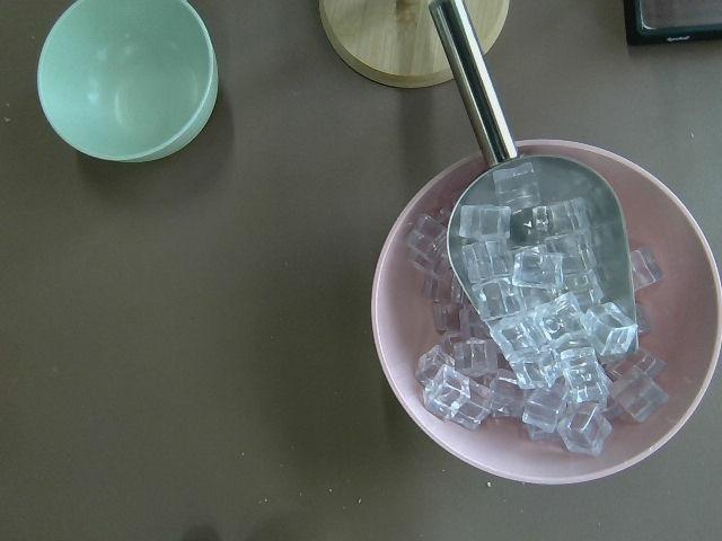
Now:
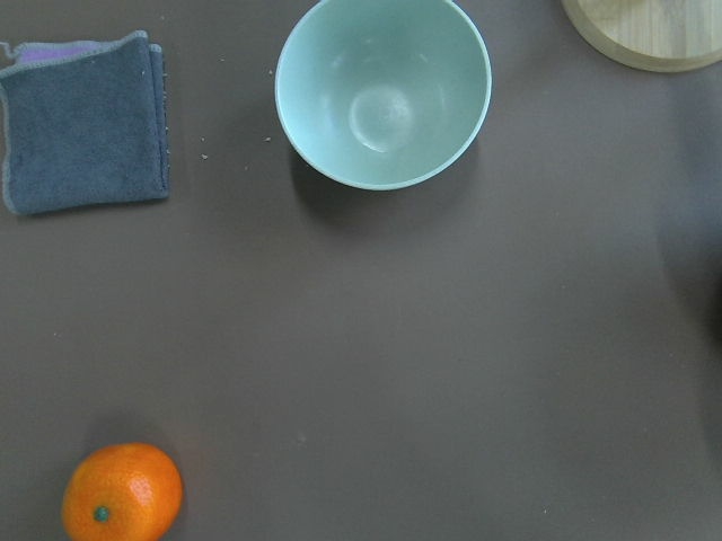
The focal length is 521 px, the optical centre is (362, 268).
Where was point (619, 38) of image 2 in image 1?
[357, 53]
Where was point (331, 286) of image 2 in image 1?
[93, 248]
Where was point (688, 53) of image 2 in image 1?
[413, 72]
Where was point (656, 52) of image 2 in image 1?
[385, 67]
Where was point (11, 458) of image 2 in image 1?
out of view
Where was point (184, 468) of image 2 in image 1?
out of view
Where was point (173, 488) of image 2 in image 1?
out of view
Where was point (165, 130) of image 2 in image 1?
out of view
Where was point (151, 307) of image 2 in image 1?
out of view
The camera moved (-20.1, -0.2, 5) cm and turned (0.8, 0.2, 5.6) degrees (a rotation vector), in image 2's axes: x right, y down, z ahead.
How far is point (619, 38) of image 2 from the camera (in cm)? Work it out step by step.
Same point in image 1: (357, 53)
Lens distortion: small
Corrected for the turn = (357, 53) rotated by (-0.8, -0.2, -5.6) degrees = (335, 63)
Disparity in x = 335 - 619 = -284 px
Pixels from centre = 335 - 362 = -27 px
Depth = (focal length * move right - pixels from centre * move ahead) / disparity = (521 * (-20.1) - (-27) * 5) / (-284) = (-10472.1 - (-135)) / (-284) = -10337.1 / (-284) = 36.4 cm
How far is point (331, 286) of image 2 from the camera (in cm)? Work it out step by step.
Same point in image 1: (93, 248)
Lens distortion: small
Corrected for the turn = (93, 248) rotated by (-0.8, -0.2, -5.6) degrees = (90, 282)
Disparity in x = 90 - 331 = -241 px
Pixels from centre = 90 - 362 = -272 px
Depth = (focal length * move right - pixels from centre * move ahead) / disparity = (521 * (-20.1) - (-272) * 5) / (-241) = (-10472.1 - (-1360)) / (-241) = -9112.1 / (-241) = 37.8 cm
